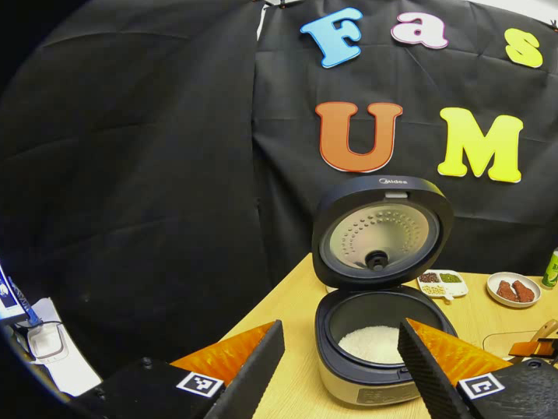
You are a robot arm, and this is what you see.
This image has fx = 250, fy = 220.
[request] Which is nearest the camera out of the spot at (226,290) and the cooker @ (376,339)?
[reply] the cooker @ (376,339)
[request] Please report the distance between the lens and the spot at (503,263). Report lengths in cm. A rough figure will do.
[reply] approximately 62 centimeters
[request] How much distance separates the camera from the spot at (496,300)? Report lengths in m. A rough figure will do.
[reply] approximately 0.42 meters
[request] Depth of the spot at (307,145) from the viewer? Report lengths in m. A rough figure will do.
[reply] approximately 0.85 meters
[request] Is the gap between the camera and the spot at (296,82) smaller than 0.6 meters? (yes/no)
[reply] no
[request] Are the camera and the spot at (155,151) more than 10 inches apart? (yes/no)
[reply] yes
